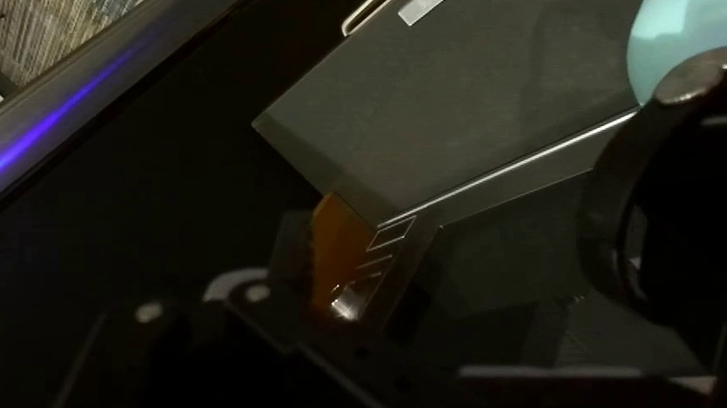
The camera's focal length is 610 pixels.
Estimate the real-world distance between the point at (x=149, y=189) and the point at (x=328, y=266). about 7.7 in
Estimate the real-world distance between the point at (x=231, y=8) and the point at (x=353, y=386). about 27.4 in
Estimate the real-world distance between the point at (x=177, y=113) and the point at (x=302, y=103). about 5.5 in
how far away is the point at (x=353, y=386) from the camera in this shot about 3.4 in
